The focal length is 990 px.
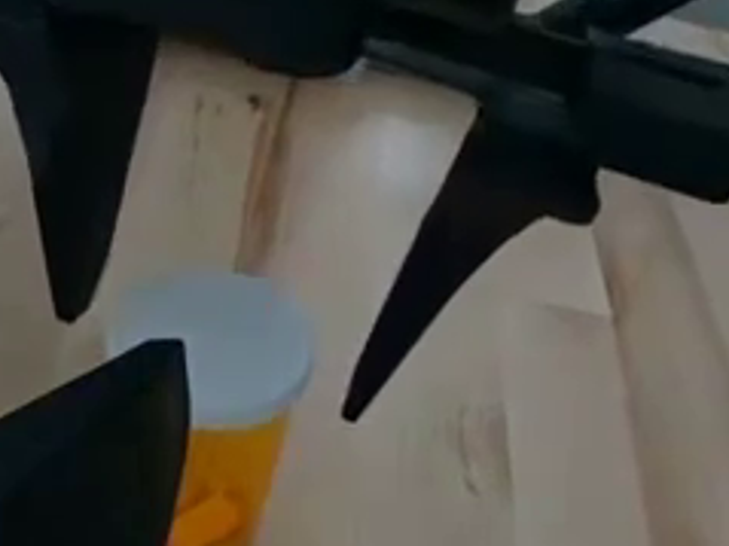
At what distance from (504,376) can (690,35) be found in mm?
379

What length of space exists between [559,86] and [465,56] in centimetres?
1.9

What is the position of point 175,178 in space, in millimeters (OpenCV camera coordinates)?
(-72, -37, 382)

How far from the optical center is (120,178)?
231 mm

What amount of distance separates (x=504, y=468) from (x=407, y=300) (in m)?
0.11

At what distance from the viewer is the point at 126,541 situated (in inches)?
3.57

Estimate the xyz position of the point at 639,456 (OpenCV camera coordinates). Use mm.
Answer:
(88, 58, 314)

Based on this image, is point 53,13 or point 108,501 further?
point 53,13

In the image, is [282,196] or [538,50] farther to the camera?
[282,196]

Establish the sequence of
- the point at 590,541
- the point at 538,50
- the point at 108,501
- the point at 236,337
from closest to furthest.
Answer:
the point at 108,501 < the point at 538,50 < the point at 236,337 < the point at 590,541

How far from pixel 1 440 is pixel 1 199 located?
28.8 centimetres

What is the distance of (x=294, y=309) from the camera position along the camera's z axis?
0.23 m

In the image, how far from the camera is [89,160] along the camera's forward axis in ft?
0.70

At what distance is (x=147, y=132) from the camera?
40.4 centimetres

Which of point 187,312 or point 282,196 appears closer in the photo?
point 187,312

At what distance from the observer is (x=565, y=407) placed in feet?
1.07

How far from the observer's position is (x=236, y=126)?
0.42 metres

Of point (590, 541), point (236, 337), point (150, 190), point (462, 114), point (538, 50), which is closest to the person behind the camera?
point (538, 50)

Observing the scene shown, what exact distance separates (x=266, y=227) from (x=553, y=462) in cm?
13.7

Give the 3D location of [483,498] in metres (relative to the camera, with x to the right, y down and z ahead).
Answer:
(0.035, 0.065, 0.287)

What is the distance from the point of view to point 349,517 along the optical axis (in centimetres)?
27.2

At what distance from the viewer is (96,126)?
215mm

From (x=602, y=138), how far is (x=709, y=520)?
17.2 cm
